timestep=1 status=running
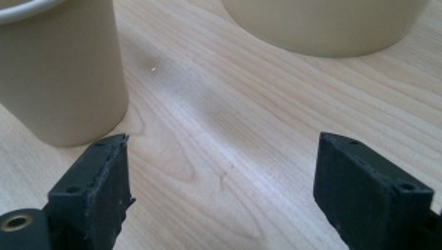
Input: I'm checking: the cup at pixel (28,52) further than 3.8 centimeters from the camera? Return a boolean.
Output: True
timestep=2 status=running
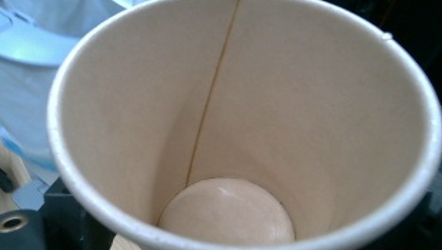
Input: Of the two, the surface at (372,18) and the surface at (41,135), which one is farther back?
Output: The surface at (372,18).
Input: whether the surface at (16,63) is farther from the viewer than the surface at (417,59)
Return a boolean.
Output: False
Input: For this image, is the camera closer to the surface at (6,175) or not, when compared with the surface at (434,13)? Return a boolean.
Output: True
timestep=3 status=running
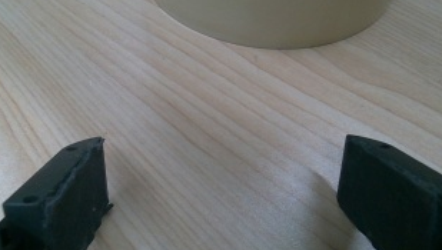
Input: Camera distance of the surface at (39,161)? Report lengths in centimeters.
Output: Approx. 10.4 centimeters.
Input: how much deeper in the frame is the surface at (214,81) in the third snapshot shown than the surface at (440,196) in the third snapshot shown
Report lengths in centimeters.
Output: Approx. 6.4 centimeters.
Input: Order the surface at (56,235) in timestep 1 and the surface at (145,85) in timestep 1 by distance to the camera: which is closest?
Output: The surface at (56,235) in timestep 1.
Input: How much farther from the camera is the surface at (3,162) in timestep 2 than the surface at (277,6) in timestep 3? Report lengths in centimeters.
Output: 29.2 centimeters.
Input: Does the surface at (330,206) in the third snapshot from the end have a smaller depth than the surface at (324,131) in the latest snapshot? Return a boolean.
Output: True
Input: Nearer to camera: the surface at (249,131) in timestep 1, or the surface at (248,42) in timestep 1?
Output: The surface at (249,131) in timestep 1.
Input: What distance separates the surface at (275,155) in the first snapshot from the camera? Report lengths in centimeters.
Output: Approx. 15.4 centimeters.
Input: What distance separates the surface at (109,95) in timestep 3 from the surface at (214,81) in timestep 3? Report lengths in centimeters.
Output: Approx. 4.2 centimeters.
